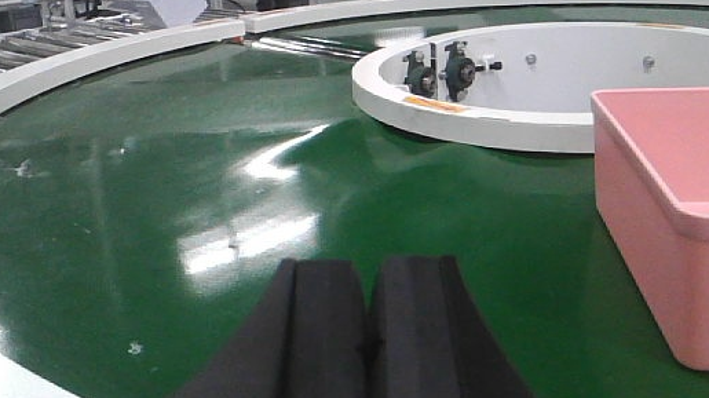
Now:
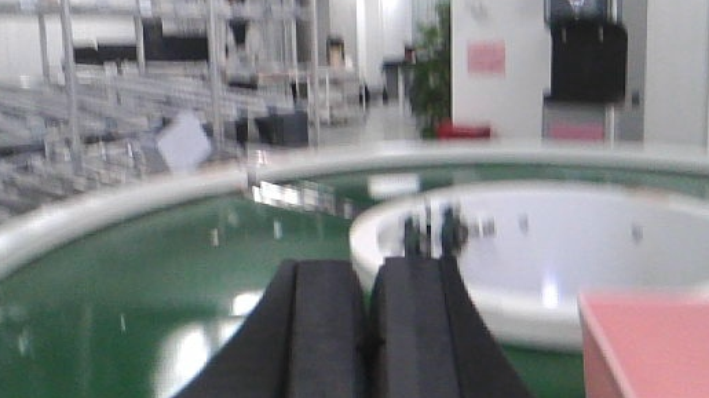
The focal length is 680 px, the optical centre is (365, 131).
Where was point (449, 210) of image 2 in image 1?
[454, 44]
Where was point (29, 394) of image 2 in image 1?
[33, 209]
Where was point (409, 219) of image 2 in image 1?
[413, 54]
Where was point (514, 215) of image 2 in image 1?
[521, 51]
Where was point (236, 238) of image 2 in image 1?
[237, 79]
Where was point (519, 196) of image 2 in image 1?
[527, 31]
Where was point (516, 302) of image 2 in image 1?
[525, 114]
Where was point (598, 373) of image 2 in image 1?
[610, 160]
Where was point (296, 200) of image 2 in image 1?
[297, 47]
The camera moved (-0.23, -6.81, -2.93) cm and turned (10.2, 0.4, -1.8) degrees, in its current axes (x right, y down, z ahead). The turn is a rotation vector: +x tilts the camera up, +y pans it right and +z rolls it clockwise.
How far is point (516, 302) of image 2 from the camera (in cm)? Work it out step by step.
In image 1: (525, 114)
Lens distortion: small
Corrected for the turn = (525, 114) rotated by (-10.2, -0.4, 1.8) degrees = (520, 241)
Parallax in y = 241 - 302 = -61 px
Pixels from centre = 241 - 131 = 110 px
Depth = (focal length * move down - pixels from centre * move ahead) / parallax = (680 * (-6.81) - 110 * (-2.93)) / (-61) = (-4630.8 - (-322.3)) / (-61) = -4308.5 / (-61) = 70.6 cm
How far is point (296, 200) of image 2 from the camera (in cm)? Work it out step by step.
In image 1: (297, 47)
Lens distortion: small
Corrected for the turn = (297, 47) rotated by (-10.2, -0.4, 1.8) degrees = (293, 166)
Parallax in y = 166 - 200 = -34 px
Pixels from centre = 166 - 131 = 35 px
Depth = (focal length * move down - pixels from centre * move ahead) / parallax = (680 * (-6.81) - 35 * (-2.93)) / (-34) = (-4630.8 - (-102.55)) / (-34) = -4528.25 / (-34) = 133.2 cm
